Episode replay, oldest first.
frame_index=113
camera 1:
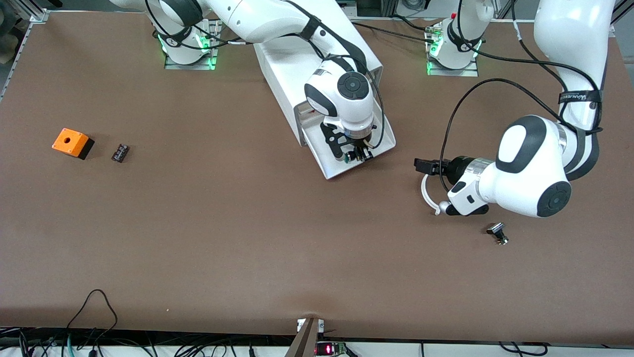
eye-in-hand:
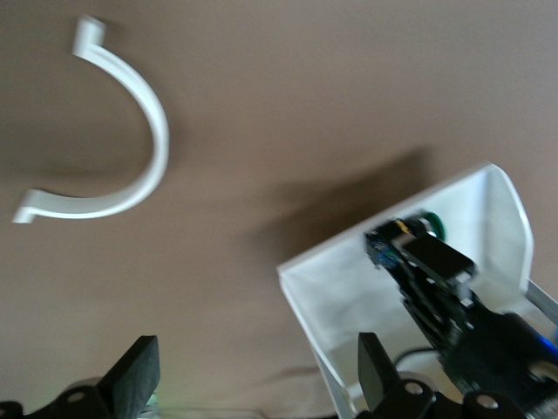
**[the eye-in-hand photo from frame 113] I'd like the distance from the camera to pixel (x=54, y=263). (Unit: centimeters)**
By my estimate, pixel (x=54, y=263) is 36.8 cm from the camera.

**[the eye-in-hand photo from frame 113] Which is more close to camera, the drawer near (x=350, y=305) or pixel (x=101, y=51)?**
Between the drawer near (x=350, y=305) and pixel (x=101, y=51), the one that comes first in depth is pixel (x=101, y=51).

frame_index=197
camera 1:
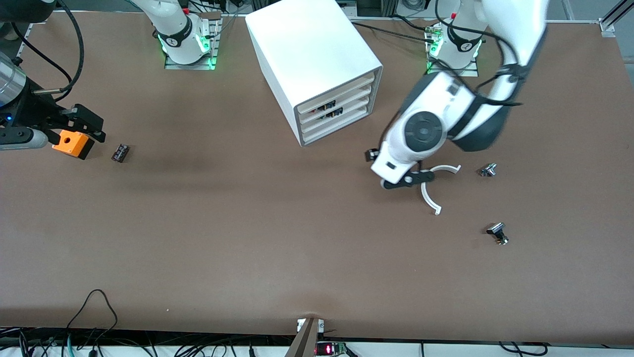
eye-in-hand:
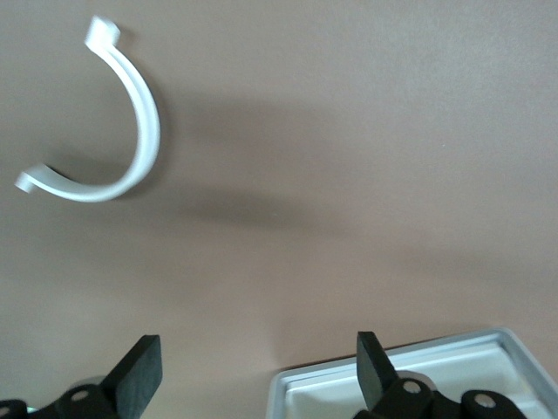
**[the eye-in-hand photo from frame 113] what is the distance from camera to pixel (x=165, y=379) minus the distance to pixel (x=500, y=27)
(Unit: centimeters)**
Relative to the camera, pixel (x=165, y=379) is deeper than pixel (x=500, y=27) by 21.2 cm.

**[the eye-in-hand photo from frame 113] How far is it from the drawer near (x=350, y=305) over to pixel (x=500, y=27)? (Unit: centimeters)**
Pixel (x=500, y=27) lies at a distance from the drawer near (x=350, y=305) of about 35.1 cm.

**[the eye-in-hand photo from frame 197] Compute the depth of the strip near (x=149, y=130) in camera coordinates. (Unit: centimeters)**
The strip near (x=149, y=130) sits 31.8 cm from the camera.

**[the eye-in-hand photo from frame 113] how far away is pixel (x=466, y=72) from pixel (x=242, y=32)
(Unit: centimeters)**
Taking depth into account, pixel (x=242, y=32) and pixel (x=466, y=72) are 24.6 cm apart.

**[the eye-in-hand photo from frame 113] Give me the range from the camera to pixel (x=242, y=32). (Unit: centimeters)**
The image puts pixel (x=242, y=32) at a depth of 28.4 cm.

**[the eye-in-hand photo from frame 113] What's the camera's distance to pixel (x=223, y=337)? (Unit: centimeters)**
The scene depth at pixel (x=223, y=337) is 52.9 cm.

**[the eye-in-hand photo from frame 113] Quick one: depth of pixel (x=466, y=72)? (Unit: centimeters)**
Along the camera's viewing axis, pixel (x=466, y=72) is 36.3 cm out.

